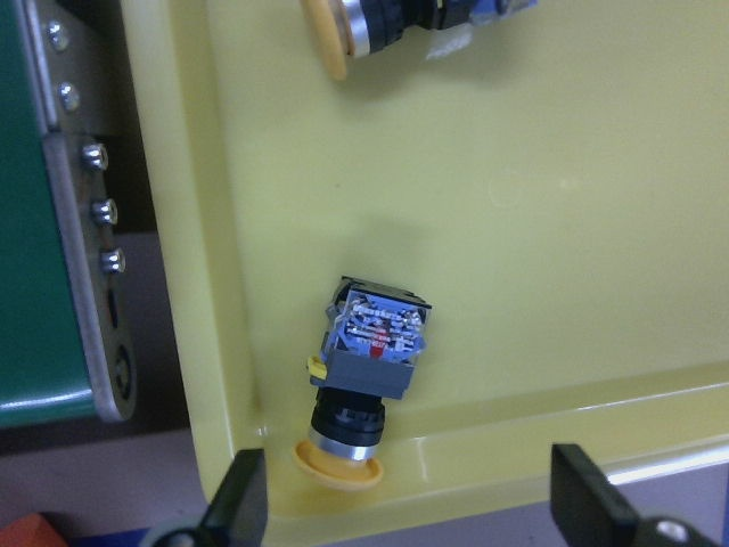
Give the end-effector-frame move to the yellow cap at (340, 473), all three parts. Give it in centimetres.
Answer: 2.4 cm to the left / 3.2 cm down / 6.2 cm forward.
